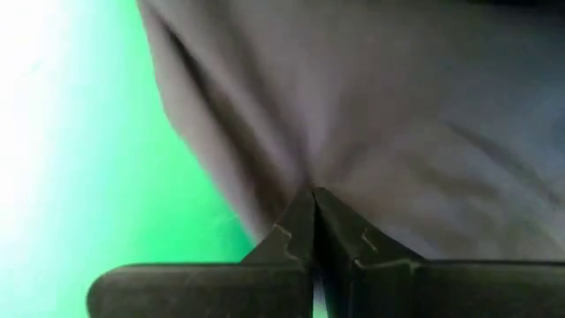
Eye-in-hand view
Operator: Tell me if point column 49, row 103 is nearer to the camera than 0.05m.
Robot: No
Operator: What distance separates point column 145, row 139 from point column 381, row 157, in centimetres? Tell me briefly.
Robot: Straight-line distance, point column 145, row 139 to point column 381, row 157: 9.7cm.
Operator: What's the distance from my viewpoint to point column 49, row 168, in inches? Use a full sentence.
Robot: Seen from the camera, point column 49, row 168 lies at a depth of 4.4in.
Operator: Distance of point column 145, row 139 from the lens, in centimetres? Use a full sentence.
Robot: In this image, the depth of point column 145, row 139 is roughly 11.6cm.
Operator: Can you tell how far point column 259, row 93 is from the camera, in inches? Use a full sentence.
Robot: The distance from the camera to point column 259, row 93 is 4.6in.
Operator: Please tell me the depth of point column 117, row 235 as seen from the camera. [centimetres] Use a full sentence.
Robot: The z-distance from the camera to point column 117, row 235 is 11.2cm.
